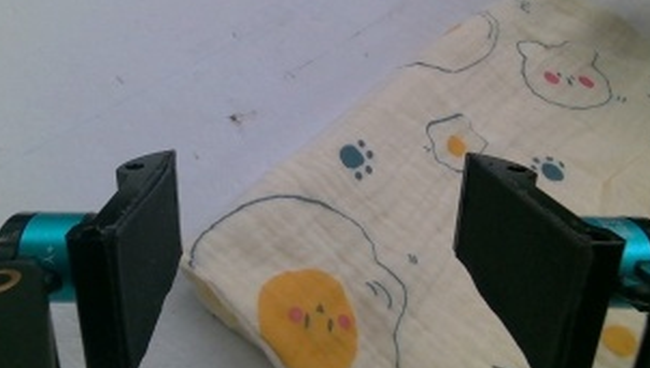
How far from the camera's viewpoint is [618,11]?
1.084 ft

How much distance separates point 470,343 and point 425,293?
0.022 meters

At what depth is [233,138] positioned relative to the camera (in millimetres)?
202

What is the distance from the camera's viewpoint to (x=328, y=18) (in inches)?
10.42

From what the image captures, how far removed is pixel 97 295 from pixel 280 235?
10.1cm

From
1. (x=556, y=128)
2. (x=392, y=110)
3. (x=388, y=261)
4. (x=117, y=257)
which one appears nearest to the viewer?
(x=117, y=257)

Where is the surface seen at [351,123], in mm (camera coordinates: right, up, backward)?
(11, 25, -197)

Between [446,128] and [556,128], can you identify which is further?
[556,128]

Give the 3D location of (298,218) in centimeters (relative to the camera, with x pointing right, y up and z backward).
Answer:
(-1.0, -1.2, -17.2)

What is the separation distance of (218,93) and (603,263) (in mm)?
177

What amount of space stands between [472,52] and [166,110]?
15.5cm

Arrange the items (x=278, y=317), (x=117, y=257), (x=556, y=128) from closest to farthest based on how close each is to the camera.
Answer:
(x=117, y=257) < (x=278, y=317) < (x=556, y=128)

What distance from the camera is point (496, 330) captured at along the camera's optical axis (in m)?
0.180

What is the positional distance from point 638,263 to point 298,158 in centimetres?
12.0

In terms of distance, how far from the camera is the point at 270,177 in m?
0.175

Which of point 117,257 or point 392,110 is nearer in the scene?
point 117,257

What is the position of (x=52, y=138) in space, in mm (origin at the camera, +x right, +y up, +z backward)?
(-113, 19, -182)

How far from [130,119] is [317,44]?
4.26 inches

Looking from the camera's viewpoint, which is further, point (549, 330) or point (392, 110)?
point (392, 110)

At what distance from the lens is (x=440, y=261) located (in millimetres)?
189

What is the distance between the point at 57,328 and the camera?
0.464ft

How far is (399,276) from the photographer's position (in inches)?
7.16

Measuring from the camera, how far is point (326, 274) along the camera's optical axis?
16.5 centimetres
